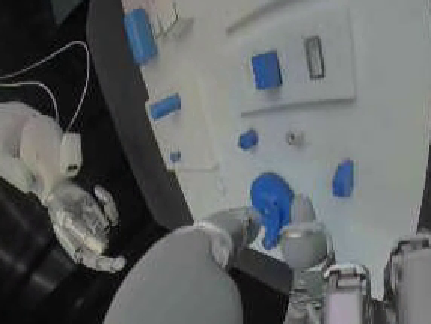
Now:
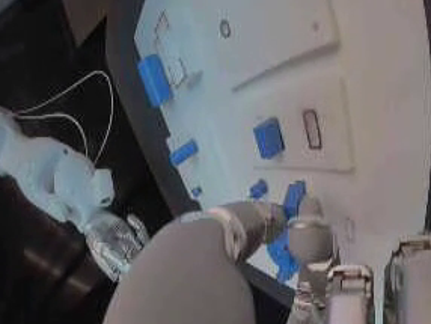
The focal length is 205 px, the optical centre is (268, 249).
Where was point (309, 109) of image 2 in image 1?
[313, 36]
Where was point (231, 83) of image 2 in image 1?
[227, 22]
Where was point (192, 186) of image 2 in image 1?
[169, 150]
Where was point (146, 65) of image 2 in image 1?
[133, 19]
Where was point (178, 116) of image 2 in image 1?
[161, 71]
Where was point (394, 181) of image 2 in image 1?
[397, 110]
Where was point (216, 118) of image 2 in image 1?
[205, 65]
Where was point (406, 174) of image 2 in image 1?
[409, 101]
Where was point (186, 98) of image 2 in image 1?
[172, 50]
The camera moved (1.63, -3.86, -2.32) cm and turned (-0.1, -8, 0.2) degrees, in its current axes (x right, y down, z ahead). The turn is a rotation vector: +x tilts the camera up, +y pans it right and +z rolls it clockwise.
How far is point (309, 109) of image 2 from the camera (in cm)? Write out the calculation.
Same point in image 1: (313, 36)
Lens distortion: too large to triangulate
Estimated depth ~ 12.8 cm
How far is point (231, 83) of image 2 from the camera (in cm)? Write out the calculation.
Same point in image 1: (227, 22)
Lens distortion: too large to triangulate
Estimated depth ~ 16.1 cm
